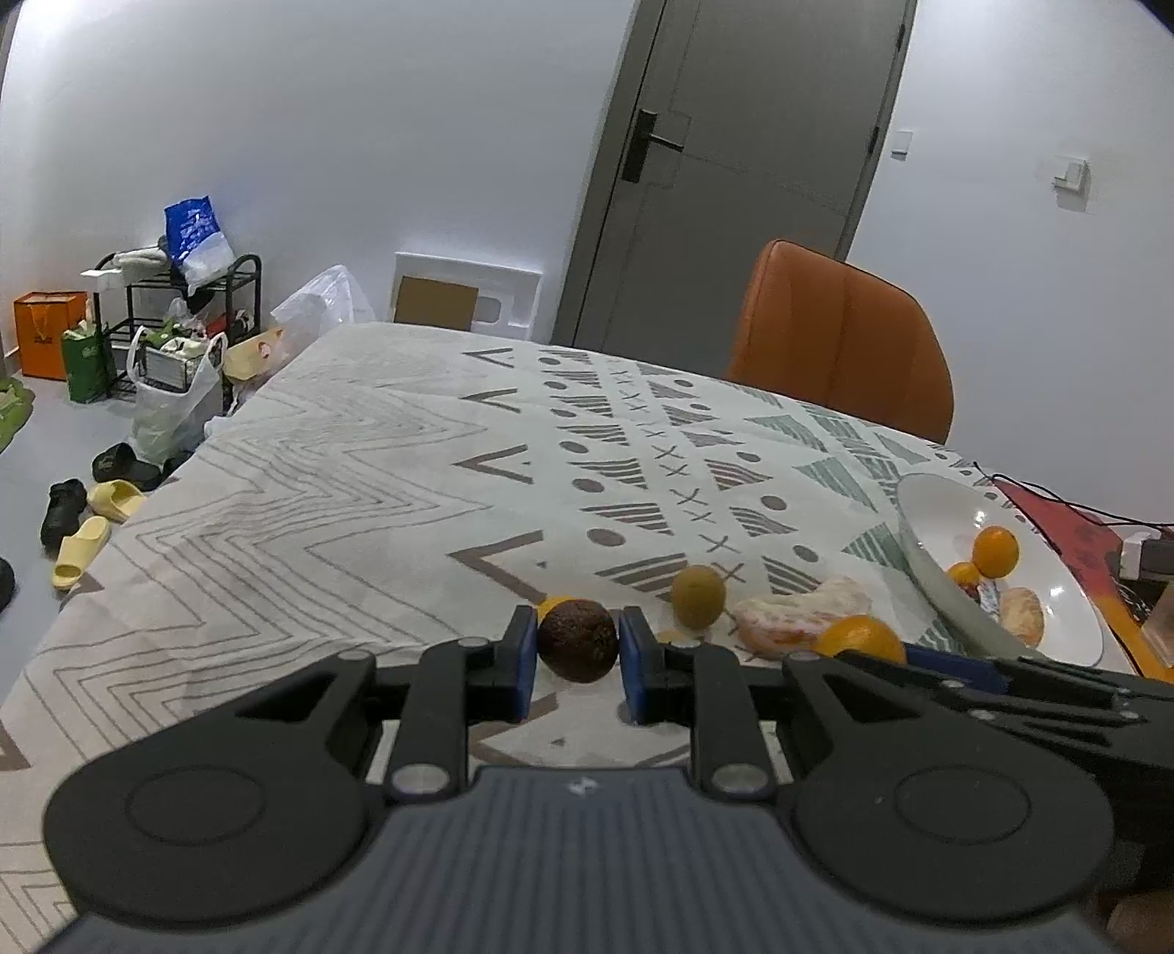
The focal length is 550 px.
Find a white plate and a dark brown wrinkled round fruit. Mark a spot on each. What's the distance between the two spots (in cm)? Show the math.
White plate: pixel (943, 514), depth ≈ 36.3 cm
Dark brown wrinkled round fruit: pixel (577, 634), depth ≈ 13.1 cm
Gap in the image plane ≈ 28.8 cm
Depth gap = 36.3 - 13.1 = 23.2 cm
Straight-line distance = √(gap in the image plane² + depth gap²) = √(28.8² + 23.2²) = 37.0 cm
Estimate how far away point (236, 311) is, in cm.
148.6
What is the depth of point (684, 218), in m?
1.519
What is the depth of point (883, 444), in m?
0.508
